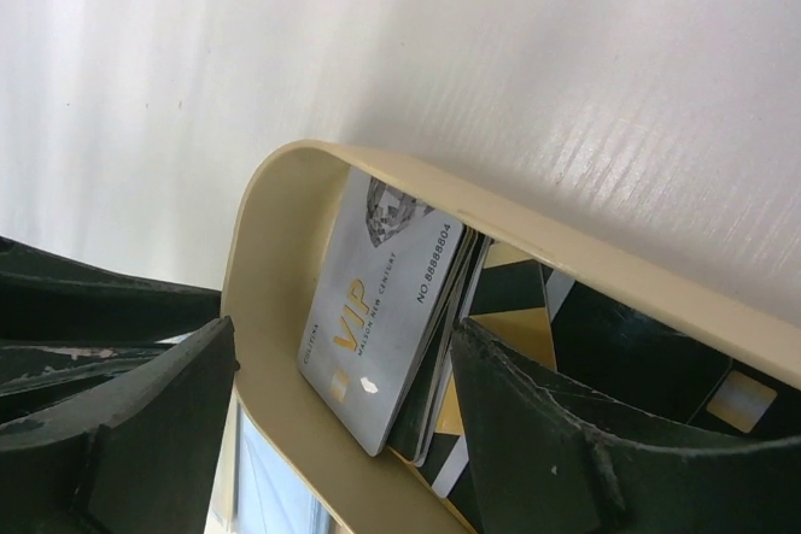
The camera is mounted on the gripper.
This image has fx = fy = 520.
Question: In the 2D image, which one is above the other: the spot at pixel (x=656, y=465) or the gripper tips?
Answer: the gripper tips

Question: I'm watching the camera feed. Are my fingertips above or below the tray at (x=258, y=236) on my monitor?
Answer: below

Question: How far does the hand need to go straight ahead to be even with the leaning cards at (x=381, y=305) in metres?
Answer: 0.016

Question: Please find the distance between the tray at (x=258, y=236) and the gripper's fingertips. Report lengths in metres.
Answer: 0.054

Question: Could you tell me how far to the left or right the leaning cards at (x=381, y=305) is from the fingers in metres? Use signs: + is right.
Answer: +0.013

